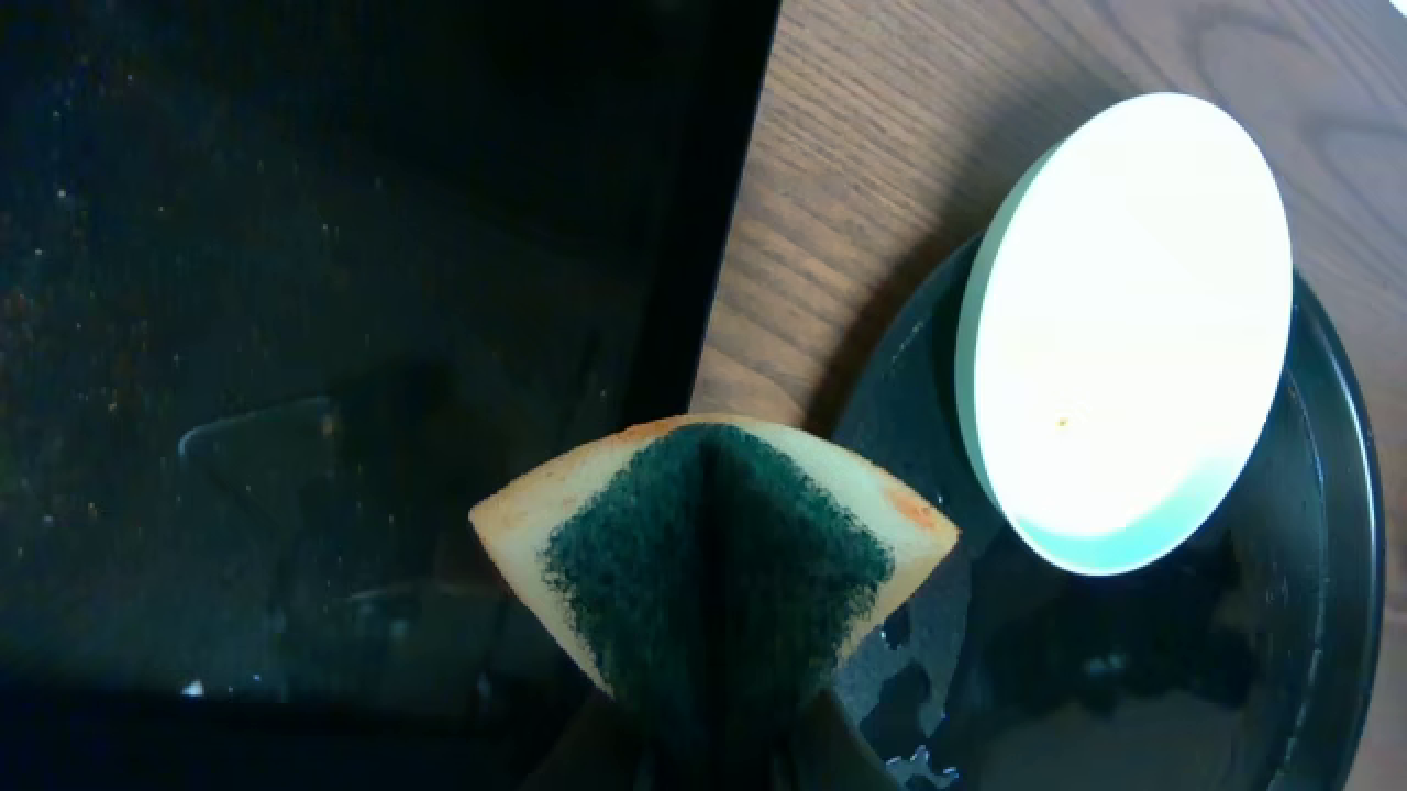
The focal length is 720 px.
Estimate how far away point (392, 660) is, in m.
0.201
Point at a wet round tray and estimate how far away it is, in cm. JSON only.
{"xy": [1170, 677], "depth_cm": 33.5}
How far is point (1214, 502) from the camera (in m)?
0.313
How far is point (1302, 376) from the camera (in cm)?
36.5
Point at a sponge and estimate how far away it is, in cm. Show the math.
Location: (711, 548)
Endpoints: (586, 671), (799, 431)
Size in pixels = √((799 - 586)² + (671 - 431)²) = 321 px
Actual size ≈ 3.5 cm
Distance = focal length × actual size / size in pixels = 720 × 3.5 / 321 = 7.9 cm
